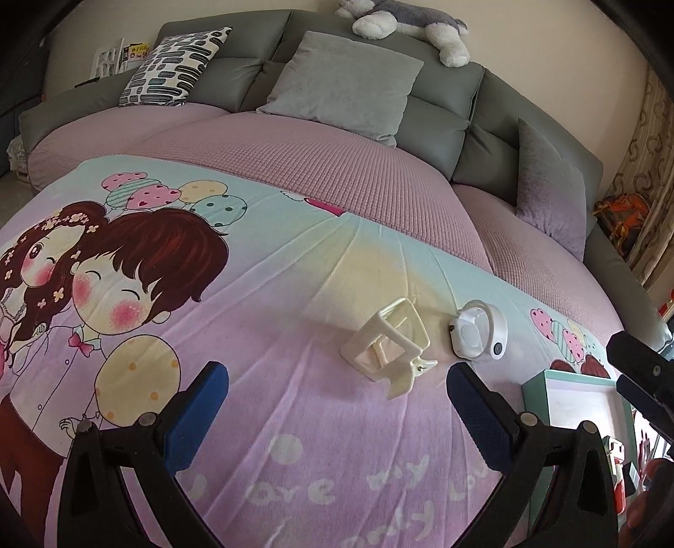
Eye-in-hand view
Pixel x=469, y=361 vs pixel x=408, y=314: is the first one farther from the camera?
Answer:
yes
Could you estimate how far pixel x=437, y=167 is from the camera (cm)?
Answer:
Its depth is about 75.2 centimeters.
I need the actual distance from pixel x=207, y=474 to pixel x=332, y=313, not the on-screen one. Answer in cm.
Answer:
It comes to 13.8 centimeters.
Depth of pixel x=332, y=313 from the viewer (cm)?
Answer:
Estimated at 19.0 centimeters.
